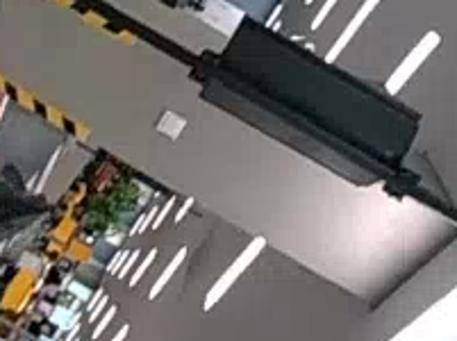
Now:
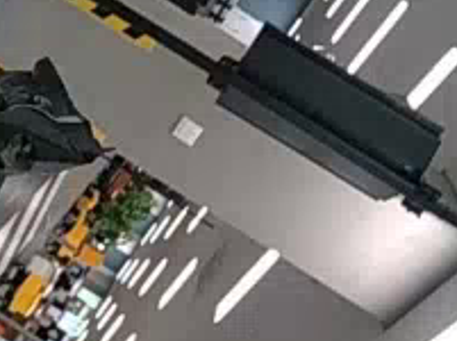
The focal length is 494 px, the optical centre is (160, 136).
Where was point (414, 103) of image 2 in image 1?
[393, 88]
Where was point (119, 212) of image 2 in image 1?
[106, 204]
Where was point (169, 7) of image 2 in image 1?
[148, 1]
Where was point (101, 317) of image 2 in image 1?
[92, 309]
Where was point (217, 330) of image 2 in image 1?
[207, 318]
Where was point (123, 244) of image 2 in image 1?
[112, 236]
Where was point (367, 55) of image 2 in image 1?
[346, 41]
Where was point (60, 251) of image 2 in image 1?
[48, 246]
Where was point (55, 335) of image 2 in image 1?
[47, 329]
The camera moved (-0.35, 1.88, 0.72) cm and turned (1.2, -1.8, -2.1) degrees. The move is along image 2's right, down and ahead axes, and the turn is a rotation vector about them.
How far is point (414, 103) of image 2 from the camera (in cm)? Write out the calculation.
In image 1: (393, 88)
Lens distortion: small
With the camera's turn undone = (393, 88) rotated by (-1.2, 1.8, 2.1) degrees = (413, 107)
Parallax in y = 107 − 103 = 4 px, too small to triangulate
Depth by eye ≈ 390.6 cm
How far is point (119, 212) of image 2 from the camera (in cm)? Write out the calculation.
In image 1: (106, 204)
Lens distortion: small
With the camera's turn undone = (106, 204) rotated by (-1.2, 1.8, 2.1) degrees = (119, 213)
Parallax in y = 213 − 212 = 1 px, too small to triangulate
Depth by eye ≈ 810.5 cm
